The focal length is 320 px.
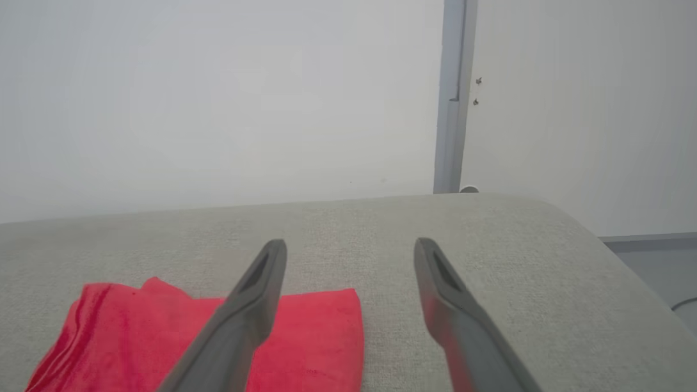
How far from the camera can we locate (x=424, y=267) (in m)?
0.093

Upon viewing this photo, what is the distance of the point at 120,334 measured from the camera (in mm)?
232

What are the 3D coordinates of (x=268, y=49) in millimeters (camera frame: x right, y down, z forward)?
(-141, -259, 546)

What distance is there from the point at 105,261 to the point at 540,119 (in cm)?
75.5

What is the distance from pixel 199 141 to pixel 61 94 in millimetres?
270

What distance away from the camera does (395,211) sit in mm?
426

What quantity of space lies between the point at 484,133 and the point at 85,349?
0.666 m

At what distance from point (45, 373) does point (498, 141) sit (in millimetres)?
716

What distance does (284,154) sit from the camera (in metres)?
0.640

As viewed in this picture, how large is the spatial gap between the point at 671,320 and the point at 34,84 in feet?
3.160

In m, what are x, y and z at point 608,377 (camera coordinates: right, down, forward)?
(0.178, 0.125, 0.211)

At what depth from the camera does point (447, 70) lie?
57.0cm

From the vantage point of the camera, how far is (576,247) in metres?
0.330

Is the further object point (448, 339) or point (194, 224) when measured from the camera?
point (194, 224)

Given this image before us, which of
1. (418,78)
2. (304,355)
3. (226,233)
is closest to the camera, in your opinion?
(304,355)

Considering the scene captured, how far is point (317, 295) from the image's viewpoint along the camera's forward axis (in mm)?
273

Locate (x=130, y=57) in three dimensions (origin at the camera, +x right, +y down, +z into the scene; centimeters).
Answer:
(-39.1, -24.9, 54.0)

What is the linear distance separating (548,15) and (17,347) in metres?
0.831

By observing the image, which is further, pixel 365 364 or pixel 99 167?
pixel 99 167

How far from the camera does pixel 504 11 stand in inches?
20.76

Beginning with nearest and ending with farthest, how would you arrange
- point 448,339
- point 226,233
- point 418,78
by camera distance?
point 448,339 → point 226,233 → point 418,78

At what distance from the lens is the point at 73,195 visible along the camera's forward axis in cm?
66.7
